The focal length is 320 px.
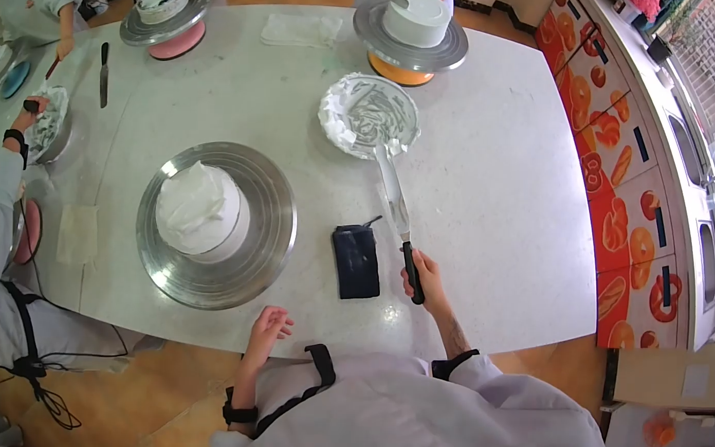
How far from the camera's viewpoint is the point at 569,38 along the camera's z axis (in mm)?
1640

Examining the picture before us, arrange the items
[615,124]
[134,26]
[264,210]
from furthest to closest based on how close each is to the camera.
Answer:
[615,124]
[134,26]
[264,210]

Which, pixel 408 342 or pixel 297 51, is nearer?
pixel 408 342

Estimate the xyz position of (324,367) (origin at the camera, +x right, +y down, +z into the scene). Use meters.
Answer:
(-0.048, 0.225, 0.458)

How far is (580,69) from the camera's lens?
1.663 m

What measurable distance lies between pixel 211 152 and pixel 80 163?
21.09 inches

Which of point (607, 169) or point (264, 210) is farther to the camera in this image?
point (607, 169)

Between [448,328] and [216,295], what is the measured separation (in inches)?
15.84

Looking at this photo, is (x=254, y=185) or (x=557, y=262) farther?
(x=557, y=262)

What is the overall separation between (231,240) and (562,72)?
2.627 metres

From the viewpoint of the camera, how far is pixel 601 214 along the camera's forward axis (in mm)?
1647

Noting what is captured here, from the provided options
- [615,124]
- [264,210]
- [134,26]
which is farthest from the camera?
[615,124]

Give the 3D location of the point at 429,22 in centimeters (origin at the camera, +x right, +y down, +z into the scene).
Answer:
(17.5, -46.2, 61.2)

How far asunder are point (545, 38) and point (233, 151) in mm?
2737

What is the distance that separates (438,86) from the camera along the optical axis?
80.5 centimetres

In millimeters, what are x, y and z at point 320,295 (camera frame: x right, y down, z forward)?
(-74, 147, 628)

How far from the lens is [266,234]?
0.505 m

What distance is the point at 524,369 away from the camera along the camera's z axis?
61.23 inches

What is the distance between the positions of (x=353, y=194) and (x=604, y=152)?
186.8 cm

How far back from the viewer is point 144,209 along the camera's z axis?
0.484 metres

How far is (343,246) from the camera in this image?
635mm

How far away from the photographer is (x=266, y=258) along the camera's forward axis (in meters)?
0.496

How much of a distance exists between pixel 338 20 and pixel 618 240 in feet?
6.394
